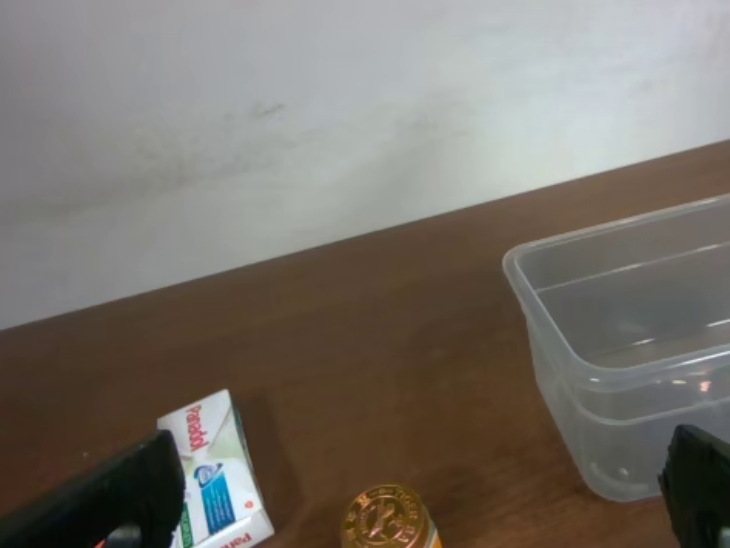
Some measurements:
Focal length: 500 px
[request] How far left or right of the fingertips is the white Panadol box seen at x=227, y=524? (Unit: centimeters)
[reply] 10.7 cm to the left
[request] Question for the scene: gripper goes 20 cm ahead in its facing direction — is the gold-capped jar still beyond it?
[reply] nope
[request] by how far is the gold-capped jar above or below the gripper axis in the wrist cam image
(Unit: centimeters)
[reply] 12.1 cm down
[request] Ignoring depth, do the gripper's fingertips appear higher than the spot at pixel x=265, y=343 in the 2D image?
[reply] nope
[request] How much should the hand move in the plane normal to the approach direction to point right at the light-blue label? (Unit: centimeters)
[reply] 12.9 cm to the left; 16.1 cm down
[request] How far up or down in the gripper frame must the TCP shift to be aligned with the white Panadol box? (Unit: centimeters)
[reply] 16.3 cm down
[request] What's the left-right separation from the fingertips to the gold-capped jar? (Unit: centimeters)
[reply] 1.7 cm to the left
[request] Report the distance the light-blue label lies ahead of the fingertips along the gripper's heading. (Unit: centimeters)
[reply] approx. 14.1 cm
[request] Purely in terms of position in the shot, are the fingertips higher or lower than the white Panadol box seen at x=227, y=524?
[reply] higher
